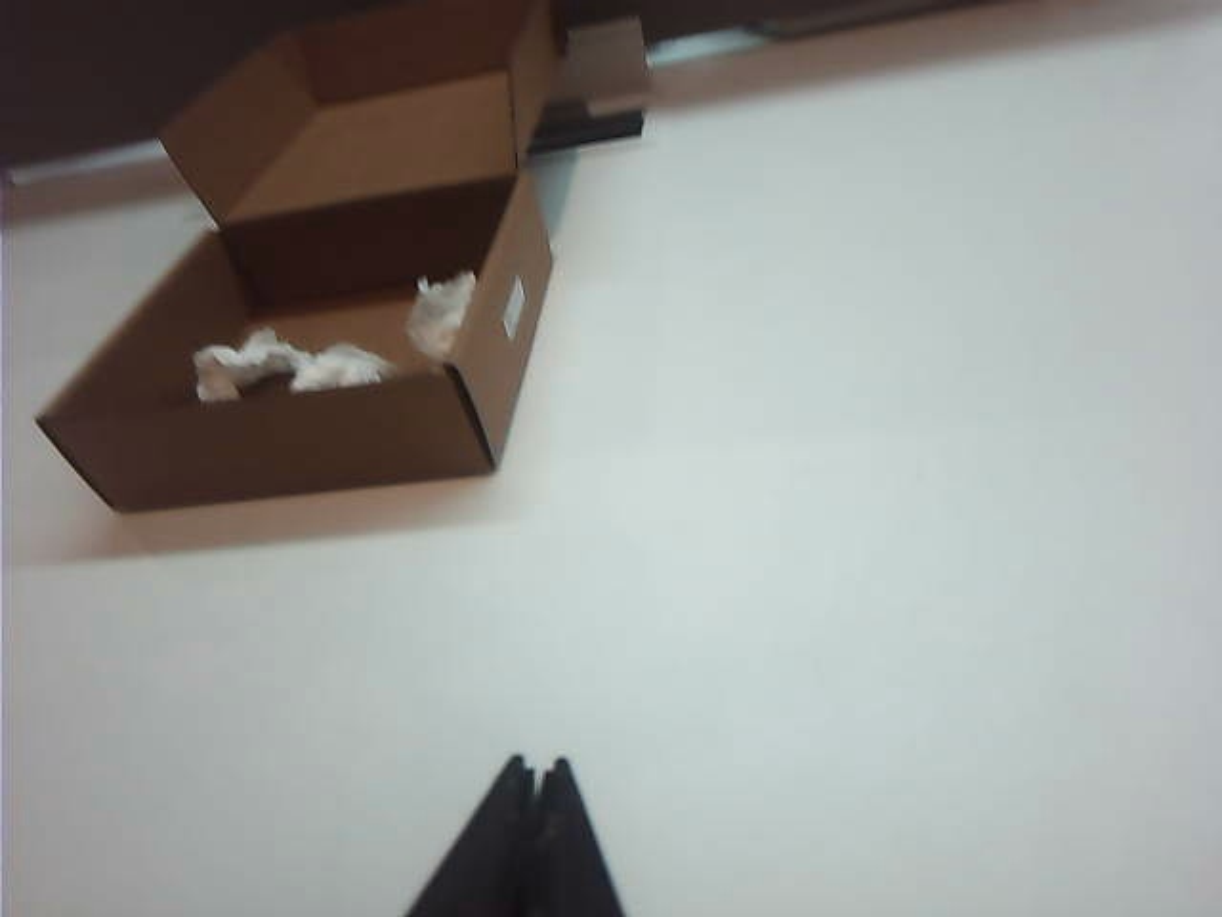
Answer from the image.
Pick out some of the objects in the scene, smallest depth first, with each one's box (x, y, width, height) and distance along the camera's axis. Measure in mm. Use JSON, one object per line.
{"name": "crumpled white plastic", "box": [407, 271, 70, 90], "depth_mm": 437}
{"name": "crumpled white plastic", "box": [195, 329, 200, 74], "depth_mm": 455}
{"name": "brown cardboard box", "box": [38, 0, 520, 512], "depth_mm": 557}

